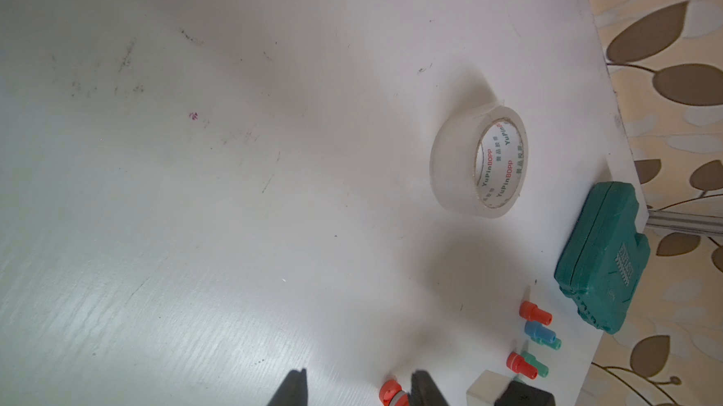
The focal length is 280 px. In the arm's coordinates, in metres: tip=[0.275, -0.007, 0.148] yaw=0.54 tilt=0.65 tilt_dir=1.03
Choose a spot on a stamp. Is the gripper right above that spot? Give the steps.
Stamp: at (394, 396)
Where the gripper would land: (258, 273)
Gap right in the picture ≈ 0.127 m
Gap up in the picture ≈ -0.150 m
Picture right, in the arm's axes = (cos(yaw), sin(yaw)) = (cos(0.54), sin(0.54)) = (0.858, 0.514)
Picture up, in the arm's axes = (-sin(yaw), cos(yaw)) = (-0.514, 0.858)
Move = gap right · picture right + gap up · picture up = 0.127 · (0.858, 0.514) + (-0.150) · (-0.514, 0.858) = (0.186, -0.063) m
New position = tip + move = (0.275, -0.007) + (0.186, -0.063) = (0.461, -0.070) m
Distance to move = √(0.186² + (-0.063)²) = 0.196 m
Lined up (within 0.02 m)? 0.196 ≥ 0.02, so no
